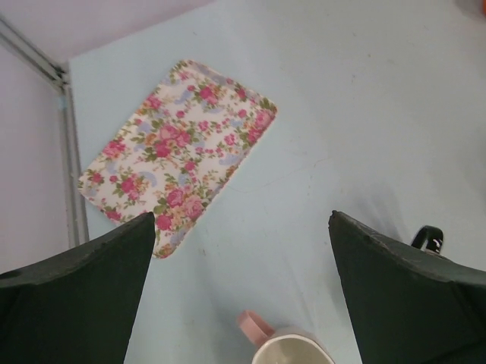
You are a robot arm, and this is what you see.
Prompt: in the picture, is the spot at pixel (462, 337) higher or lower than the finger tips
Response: Lower.

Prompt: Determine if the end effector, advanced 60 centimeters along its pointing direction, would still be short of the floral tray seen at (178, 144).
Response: No.

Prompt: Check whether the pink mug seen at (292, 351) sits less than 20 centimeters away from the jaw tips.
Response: No.

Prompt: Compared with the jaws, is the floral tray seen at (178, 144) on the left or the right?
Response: Left.

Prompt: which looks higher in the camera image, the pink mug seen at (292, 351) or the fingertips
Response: The fingertips.

